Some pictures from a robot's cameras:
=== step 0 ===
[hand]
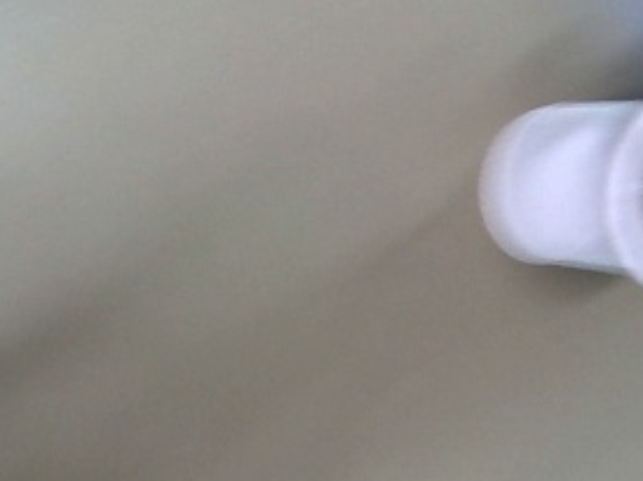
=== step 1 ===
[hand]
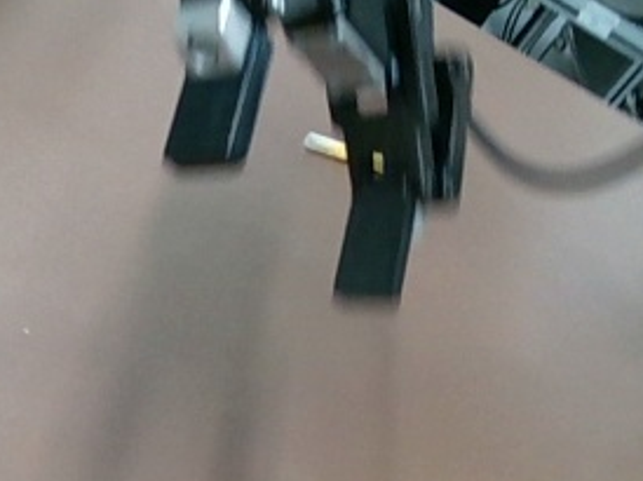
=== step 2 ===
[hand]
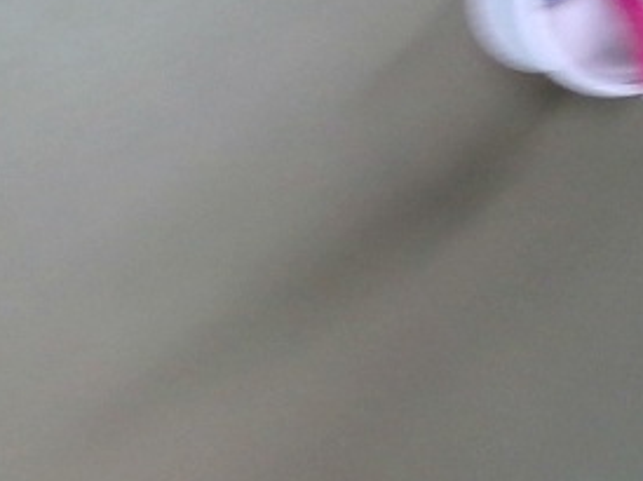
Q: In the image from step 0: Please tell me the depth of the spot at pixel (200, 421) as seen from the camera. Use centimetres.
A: 41.4
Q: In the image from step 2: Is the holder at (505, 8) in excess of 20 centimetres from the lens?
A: yes
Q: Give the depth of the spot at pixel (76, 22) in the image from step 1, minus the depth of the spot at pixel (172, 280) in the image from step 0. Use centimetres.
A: 43.9
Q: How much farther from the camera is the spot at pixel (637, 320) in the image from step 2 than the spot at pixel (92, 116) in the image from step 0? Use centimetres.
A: 13.8
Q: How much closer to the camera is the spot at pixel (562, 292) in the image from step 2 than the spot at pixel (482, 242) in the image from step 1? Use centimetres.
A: 41.1
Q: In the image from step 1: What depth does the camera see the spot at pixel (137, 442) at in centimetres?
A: 52.1
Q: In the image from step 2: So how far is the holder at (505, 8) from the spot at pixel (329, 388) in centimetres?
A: 22.2
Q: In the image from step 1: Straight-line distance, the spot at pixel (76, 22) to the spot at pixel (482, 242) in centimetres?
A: 44.7
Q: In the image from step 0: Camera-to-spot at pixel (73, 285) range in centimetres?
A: 38.6
